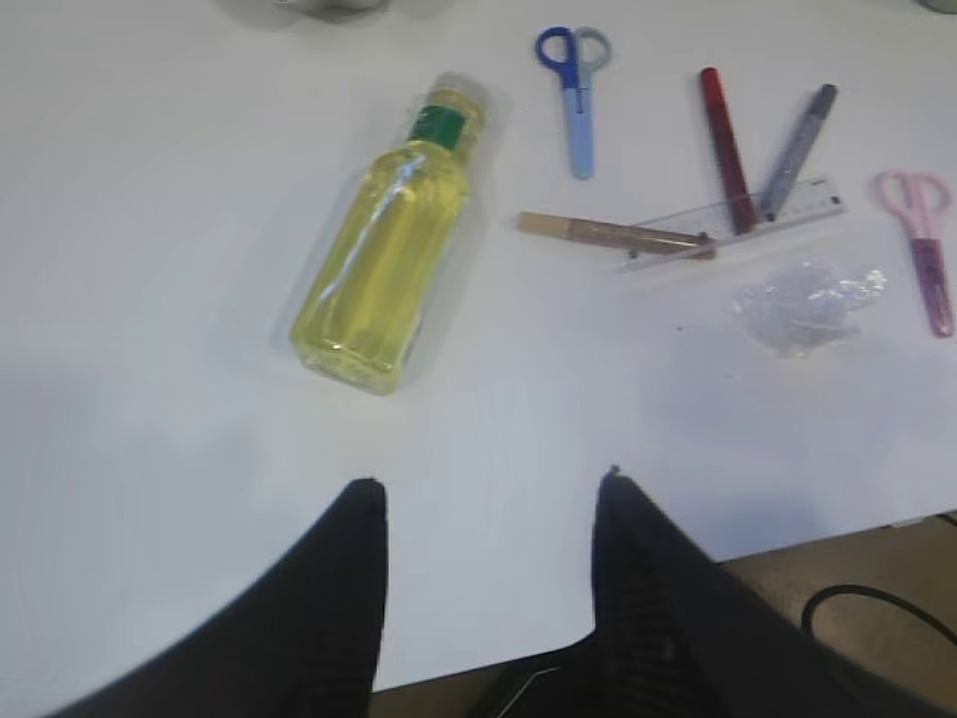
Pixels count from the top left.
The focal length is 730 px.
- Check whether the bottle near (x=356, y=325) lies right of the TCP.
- nope
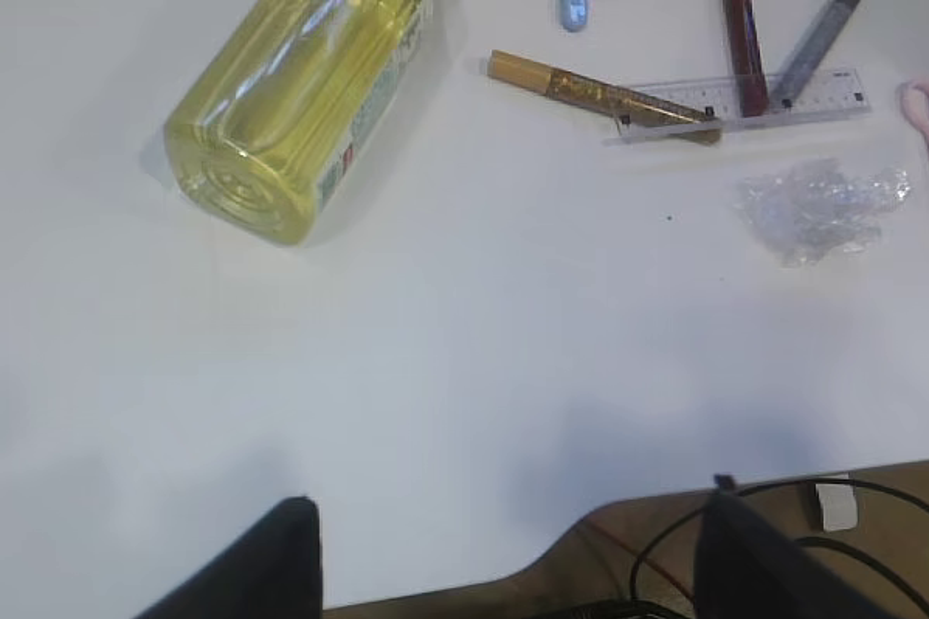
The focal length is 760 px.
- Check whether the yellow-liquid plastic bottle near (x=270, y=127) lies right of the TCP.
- nope
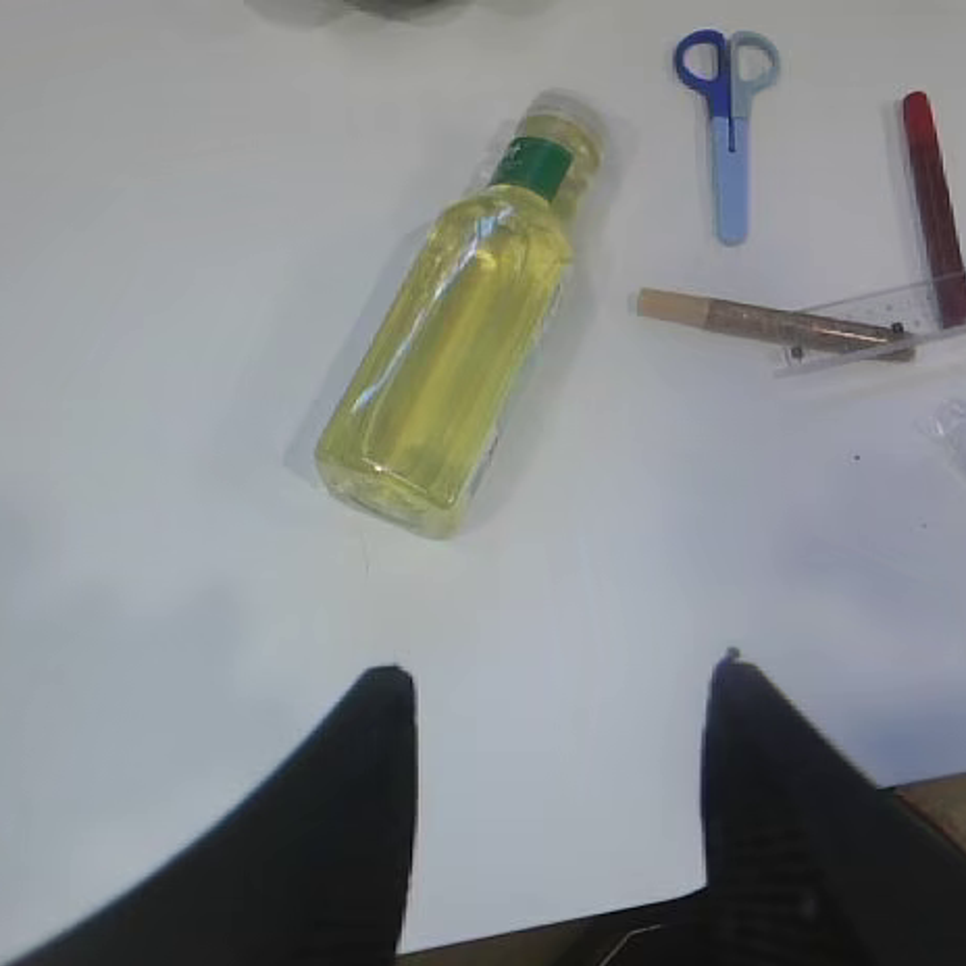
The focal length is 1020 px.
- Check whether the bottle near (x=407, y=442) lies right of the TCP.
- nope
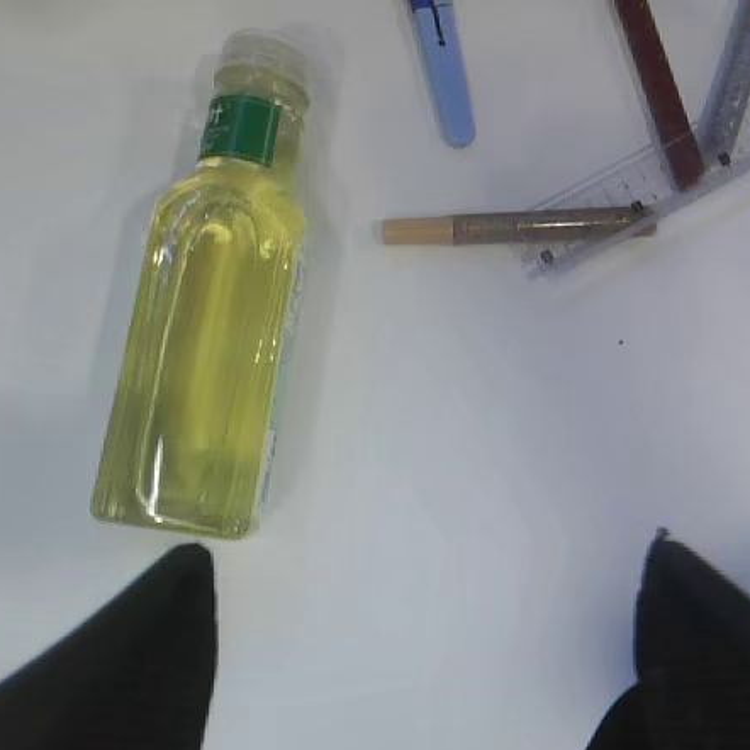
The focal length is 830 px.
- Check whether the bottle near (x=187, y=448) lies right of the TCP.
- nope
